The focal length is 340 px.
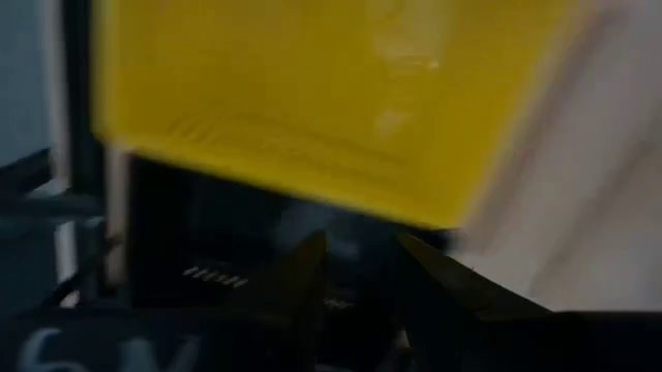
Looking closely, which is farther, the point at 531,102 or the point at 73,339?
the point at 531,102

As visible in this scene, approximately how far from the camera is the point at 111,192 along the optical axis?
9.66 inches

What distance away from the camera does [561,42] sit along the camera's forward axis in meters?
0.215

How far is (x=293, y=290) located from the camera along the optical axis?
0.214ft

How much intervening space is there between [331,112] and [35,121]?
0.202 meters

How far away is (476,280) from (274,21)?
173 millimetres

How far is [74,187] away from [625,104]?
15.87 inches

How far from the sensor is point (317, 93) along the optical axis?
0.672 feet

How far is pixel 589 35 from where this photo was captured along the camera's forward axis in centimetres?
21.4

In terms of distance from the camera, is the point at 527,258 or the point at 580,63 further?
the point at 527,258

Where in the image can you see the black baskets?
(208, 238)

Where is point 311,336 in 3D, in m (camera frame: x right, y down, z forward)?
(-0.005, 0.033, 0.076)

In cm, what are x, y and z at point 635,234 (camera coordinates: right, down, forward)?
(26.7, 4.0, 29.3)

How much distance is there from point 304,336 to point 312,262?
0.018m

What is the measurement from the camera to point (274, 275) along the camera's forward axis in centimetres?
7.2

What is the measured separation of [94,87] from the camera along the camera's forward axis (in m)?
0.213

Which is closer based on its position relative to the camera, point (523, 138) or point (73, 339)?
point (73, 339)

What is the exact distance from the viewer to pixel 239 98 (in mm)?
198
